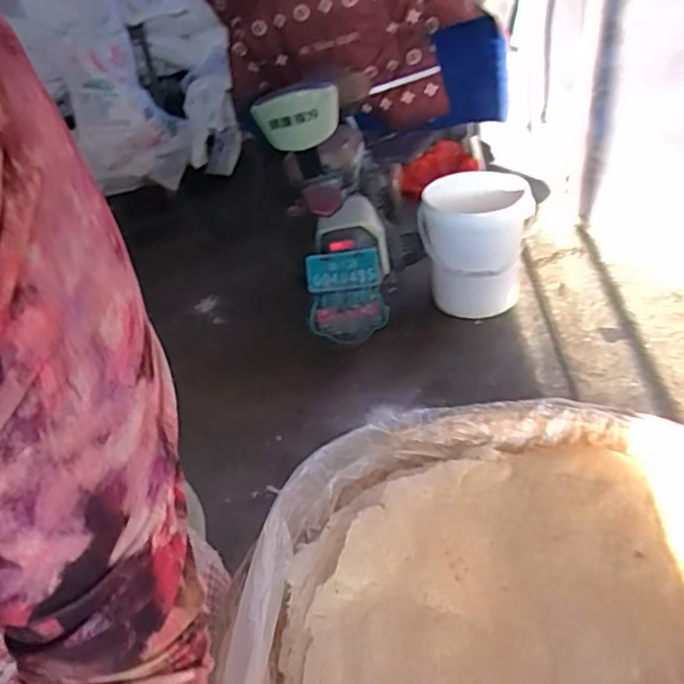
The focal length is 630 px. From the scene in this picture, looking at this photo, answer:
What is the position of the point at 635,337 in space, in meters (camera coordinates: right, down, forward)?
(0.795, -0.013, 1.713)

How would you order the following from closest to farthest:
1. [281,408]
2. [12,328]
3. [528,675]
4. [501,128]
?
[12,328]
[528,675]
[281,408]
[501,128]

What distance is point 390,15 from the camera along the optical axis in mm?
2195

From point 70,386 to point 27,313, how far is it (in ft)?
0.10

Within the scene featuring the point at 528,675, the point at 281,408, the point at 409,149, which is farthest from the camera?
the point at 409,149

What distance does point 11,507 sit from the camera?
0.21m

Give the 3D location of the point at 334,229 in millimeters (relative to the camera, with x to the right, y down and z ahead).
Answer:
(-19, -297, 1671)

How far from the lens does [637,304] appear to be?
6.039 feet

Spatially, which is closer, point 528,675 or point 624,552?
point 528,675

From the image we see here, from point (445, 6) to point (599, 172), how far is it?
2.885 ft

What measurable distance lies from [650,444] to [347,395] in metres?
1.02

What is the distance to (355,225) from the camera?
5.449ft

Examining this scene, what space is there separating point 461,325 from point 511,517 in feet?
4.03

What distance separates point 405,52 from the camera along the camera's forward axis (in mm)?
2115

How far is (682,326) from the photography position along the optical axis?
5.628 feet

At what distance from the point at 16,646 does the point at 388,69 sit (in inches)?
81.82

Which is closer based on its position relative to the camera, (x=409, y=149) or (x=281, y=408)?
(x=281, y=408)

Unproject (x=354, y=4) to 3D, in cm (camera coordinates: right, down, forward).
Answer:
(4.1, -111.5, 209.0)

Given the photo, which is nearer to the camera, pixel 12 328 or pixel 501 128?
pixel 12 328

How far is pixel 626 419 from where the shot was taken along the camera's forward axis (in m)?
0.78

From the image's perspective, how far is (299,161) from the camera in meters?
1.47

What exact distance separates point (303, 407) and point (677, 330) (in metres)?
1.03

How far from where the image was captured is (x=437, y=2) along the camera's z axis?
2.07 metres
